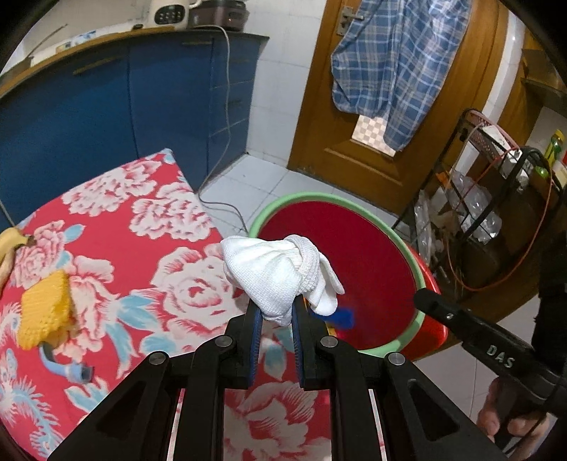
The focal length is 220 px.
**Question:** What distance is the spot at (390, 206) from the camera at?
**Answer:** From where the picture was taken, the spot at (390, 206) is about 119.1cm away.

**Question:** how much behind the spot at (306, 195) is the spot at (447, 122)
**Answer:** The distance from the camera to the spot at (447, 122) exceeds that to the spot at (306, 195) by 37.0cm.

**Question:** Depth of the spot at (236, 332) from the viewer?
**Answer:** From the viewpoint of this photo, the spot at (236, 332) is 8.6cm away.

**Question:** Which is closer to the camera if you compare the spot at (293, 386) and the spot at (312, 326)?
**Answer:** When the spot at (293, 386) and the spot at (312, 326) are compared by distance to the camera, the closer is the spot at (312, 326).

